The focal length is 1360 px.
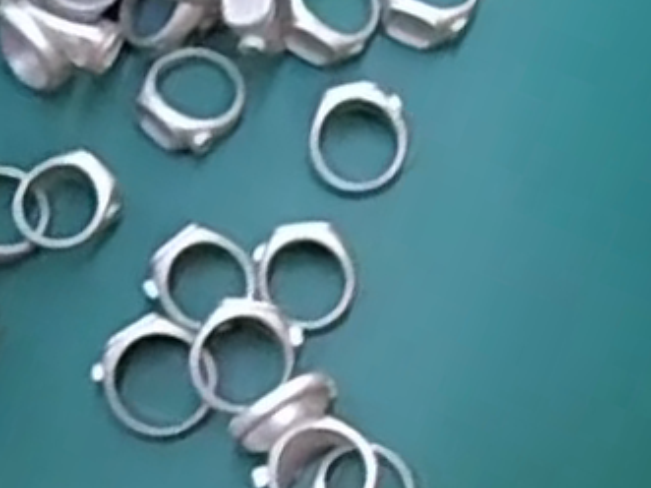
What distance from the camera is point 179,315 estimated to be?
0.993 ft

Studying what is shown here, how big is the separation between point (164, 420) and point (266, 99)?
8.1 cm

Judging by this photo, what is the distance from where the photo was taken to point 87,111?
325mm

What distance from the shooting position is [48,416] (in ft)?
0.980

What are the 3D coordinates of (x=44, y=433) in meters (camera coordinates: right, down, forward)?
(-0.062, 0.042, 0.297)

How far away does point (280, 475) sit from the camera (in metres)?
0.289

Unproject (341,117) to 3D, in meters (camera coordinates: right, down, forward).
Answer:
(0.004, -0.030, 0.320)

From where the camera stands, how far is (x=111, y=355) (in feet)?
0.973

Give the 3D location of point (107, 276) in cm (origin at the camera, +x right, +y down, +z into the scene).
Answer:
(-5.0, 0.7, 31.1)

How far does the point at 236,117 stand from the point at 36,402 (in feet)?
0.265

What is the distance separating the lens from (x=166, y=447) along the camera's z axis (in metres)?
0.295

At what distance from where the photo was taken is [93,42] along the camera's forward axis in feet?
1.019

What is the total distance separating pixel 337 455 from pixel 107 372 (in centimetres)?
5.3

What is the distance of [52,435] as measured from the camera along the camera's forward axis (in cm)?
29.7

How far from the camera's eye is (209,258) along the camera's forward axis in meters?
0.308
